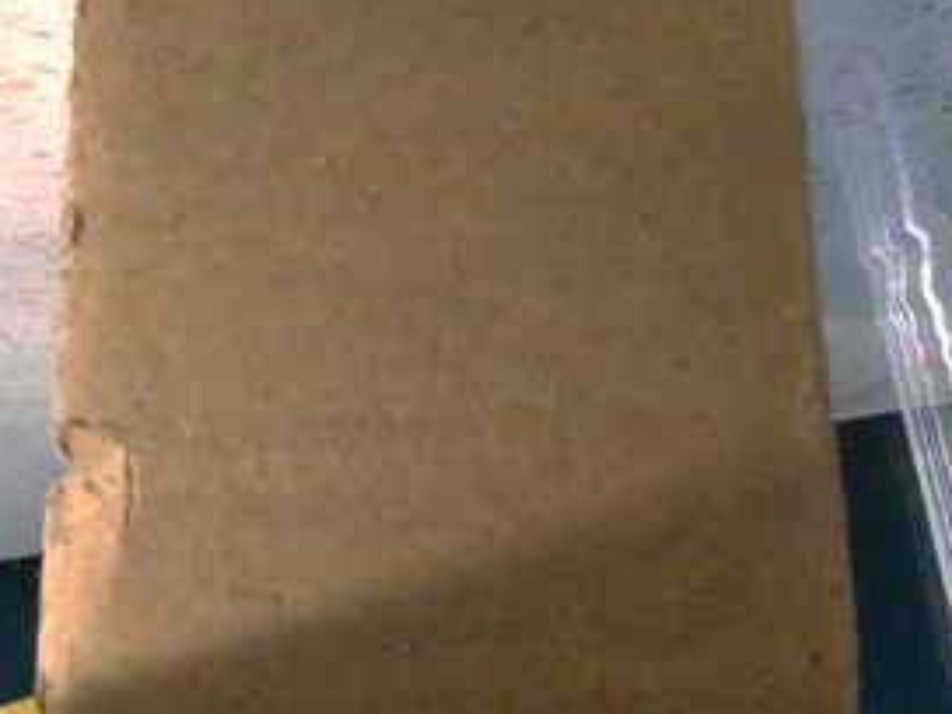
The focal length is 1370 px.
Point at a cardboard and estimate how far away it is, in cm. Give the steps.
Location: (449, 673)
Edge pixels: (64, 358), (820, 358)
Size in pixels = 820 - 64 = 756 px
Real size ≈ 3.8 cm
Distance = focal length × real size / size in pixels = 1370 × 3.8 / 756 = 6.9 cm
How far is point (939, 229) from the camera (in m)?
0.30
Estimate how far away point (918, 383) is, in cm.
61.9
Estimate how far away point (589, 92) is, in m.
0.07
